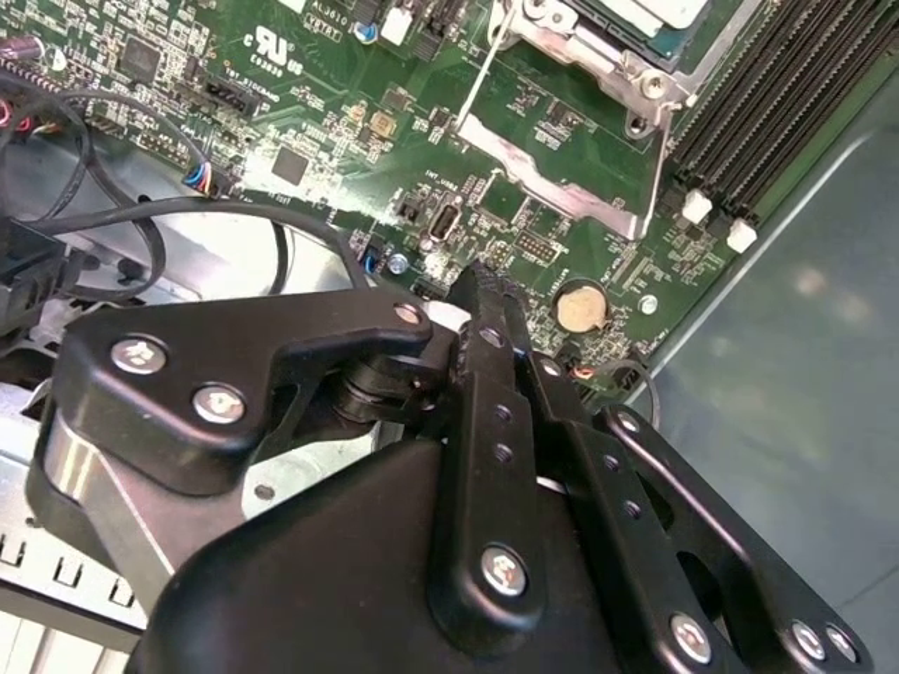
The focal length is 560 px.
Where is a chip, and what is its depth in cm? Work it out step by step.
Position in the image: (138, 62)
Opposite edges: (122, 55), (158, 67)
Apparent span = √((158 − 122)² + (67 − 55)²) = 38 px
Real span ≈ 1.2 cm
Depth = focal length × real span ÷ apparent span = 560 × 1.2 ÷ 38 = 17.7 cm
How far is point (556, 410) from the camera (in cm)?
11.3
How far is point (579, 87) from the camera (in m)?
0.187
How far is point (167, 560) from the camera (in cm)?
5.9
